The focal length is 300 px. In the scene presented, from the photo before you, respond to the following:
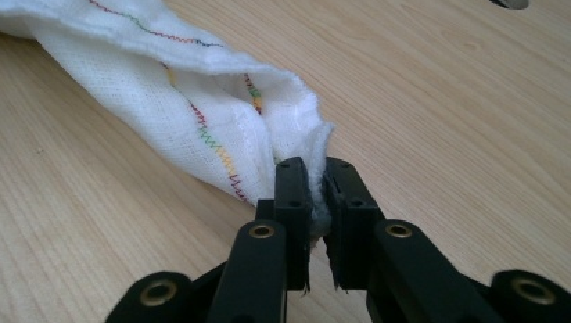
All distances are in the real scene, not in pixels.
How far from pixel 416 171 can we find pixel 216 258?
113 millimetres

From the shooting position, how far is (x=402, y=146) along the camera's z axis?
0.17 metres

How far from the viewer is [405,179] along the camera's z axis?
0.527 ft

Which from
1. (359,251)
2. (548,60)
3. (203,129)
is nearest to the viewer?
(359,251)

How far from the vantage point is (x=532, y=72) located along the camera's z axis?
22.0cm

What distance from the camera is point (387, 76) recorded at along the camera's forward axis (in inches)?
7.77

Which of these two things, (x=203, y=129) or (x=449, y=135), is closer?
(x=203, y=129)

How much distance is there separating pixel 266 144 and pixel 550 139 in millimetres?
193

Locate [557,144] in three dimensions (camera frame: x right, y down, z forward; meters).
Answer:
(0.172, -0.011, 0.187)

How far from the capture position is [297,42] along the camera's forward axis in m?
0.20

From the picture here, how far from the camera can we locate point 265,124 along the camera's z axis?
0.381ft

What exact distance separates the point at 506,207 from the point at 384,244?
0.14m

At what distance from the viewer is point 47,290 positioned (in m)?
0.12

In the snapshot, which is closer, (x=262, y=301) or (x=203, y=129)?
(x=262, y=301)

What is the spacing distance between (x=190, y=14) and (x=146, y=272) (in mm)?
165

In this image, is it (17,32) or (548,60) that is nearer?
(17,32)

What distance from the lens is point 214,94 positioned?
12.0cm

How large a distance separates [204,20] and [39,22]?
98mm

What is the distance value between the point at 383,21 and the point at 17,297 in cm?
26.1

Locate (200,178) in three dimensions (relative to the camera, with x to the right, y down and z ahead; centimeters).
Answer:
(-3.3, 0.6, 11.6)

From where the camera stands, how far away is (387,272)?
6.2cm

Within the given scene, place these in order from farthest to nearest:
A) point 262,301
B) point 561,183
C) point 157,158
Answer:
point 561,183 → point 157,158 → point 262,301

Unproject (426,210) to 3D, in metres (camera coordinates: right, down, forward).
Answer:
(0.072, 0.025, 0.153)
